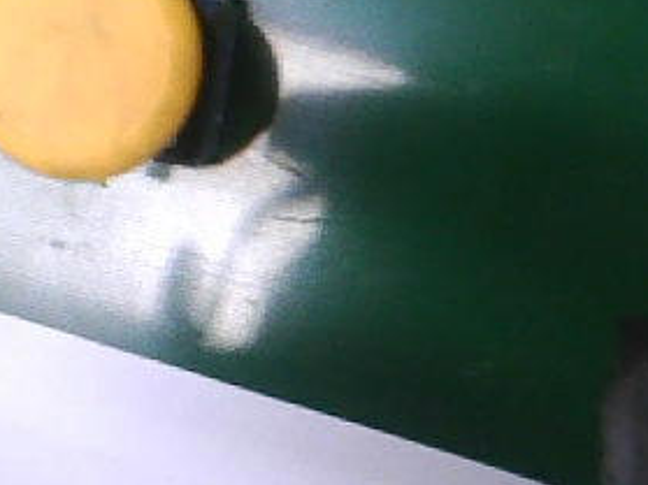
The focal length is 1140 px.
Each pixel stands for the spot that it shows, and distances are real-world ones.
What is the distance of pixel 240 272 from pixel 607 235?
0.075 m

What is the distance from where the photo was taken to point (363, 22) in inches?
9.30

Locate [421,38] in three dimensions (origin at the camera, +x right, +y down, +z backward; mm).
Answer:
(20, -42, -236)

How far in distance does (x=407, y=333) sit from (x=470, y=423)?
2.2 cm

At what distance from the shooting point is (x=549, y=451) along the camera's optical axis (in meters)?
0.245

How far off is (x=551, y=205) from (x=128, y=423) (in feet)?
0.464

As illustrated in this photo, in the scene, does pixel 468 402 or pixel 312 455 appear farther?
pixel 312 455

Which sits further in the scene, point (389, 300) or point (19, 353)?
point (19, 353)

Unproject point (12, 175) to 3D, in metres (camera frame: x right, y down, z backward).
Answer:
(-0.067, -0.014, -0.243)

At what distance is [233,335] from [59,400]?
0.097m

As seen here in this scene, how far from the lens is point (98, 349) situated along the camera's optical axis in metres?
0.319

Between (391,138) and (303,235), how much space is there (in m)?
0.028

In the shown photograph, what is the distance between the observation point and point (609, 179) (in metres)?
0.238

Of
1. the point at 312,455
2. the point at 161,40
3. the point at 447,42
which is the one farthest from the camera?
the point at 312,455

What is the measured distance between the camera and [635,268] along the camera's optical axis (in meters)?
0.240

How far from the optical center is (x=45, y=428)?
322mm

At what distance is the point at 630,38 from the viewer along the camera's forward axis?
0.770 ft

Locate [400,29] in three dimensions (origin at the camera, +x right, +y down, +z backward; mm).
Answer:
(16, -44, -236)

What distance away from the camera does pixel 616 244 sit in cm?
23.9

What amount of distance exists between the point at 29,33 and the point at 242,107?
3.10 inches

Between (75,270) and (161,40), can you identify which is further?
(75,270)

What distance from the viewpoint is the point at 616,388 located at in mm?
118

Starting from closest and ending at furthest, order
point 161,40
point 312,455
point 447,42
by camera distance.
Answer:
1. point 161,40
2. point 447,42
3. point 312,455
